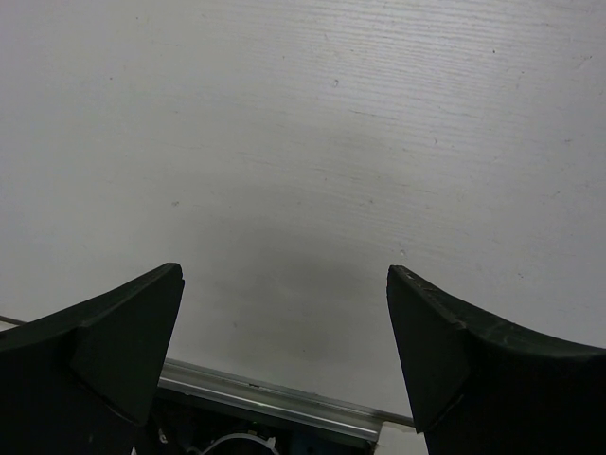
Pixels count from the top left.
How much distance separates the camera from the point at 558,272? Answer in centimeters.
Somewhere near 25.3 cm.
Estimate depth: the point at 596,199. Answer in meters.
Somewhere near 0.239 m.
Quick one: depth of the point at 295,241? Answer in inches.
Estimated at 10.8 in.
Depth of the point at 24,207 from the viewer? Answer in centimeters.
Roughly 29.9 cm.
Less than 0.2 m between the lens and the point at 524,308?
Nope.
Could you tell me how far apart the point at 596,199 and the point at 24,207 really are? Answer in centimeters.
Estimated: 42.0 cm.
